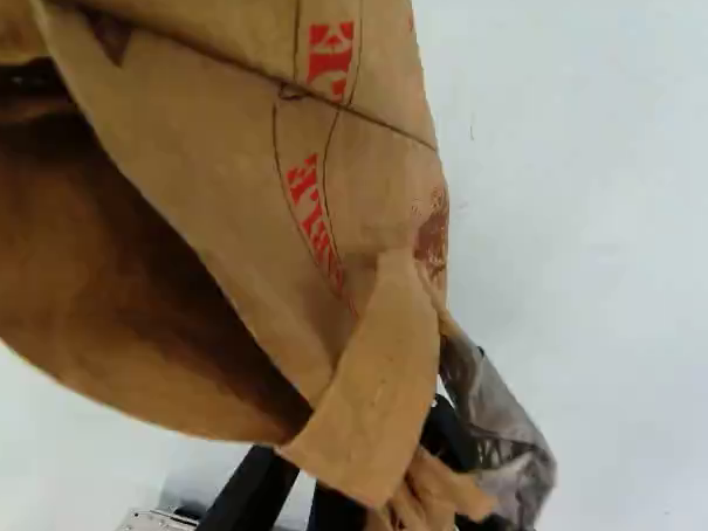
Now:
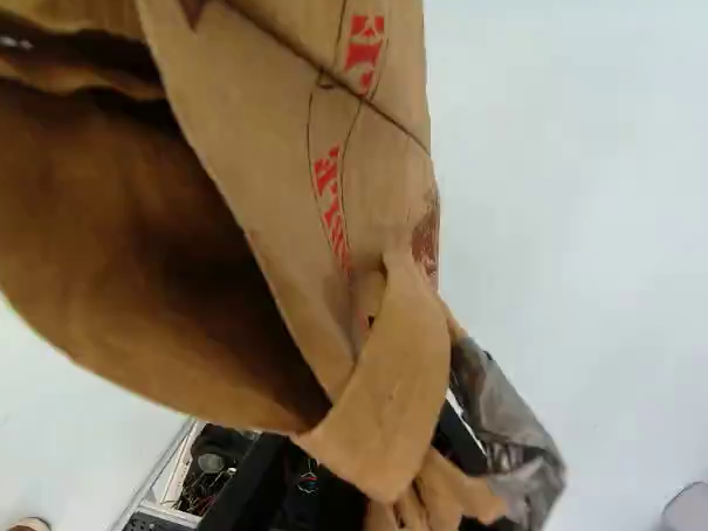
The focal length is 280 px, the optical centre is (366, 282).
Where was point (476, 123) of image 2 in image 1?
[568, 98]
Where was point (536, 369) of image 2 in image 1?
[609, 461]
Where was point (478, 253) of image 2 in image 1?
[548, 311]
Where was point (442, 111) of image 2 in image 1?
[511, 76]
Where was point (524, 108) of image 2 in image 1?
[649, 75]
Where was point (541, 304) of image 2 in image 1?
[631, 381]
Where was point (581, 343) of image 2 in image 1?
[673, 427]
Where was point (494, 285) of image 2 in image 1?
[567, 358]
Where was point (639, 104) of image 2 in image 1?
out of view
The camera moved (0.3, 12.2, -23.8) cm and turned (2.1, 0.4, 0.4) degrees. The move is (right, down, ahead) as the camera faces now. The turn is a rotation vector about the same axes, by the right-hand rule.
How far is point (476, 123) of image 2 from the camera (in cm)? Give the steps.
Same point in image 1: (568, 98)
Lens distortion: small
Without the rotation = (568, 98) rotated by (-2.1, -0.4, -0.4) degrees = (559, 112)
Parallax in x = 559 - 476 = 83 px
Pixels from centre = 559 - 366 = 193 px
Depth = (focal length · move right - pixels from centre · move ahead) / parallax = (280 · 0.3 - 193 · (-23.8)) / 83 = (84 - (-4593.4)) / 83 = 4677.4 / 83 = 56.4 cm
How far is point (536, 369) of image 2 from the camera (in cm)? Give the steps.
Same point in image 1: (609, 461)
Lens distortion: too large to triangulate
Depth by eye ≈ 74.1 cm
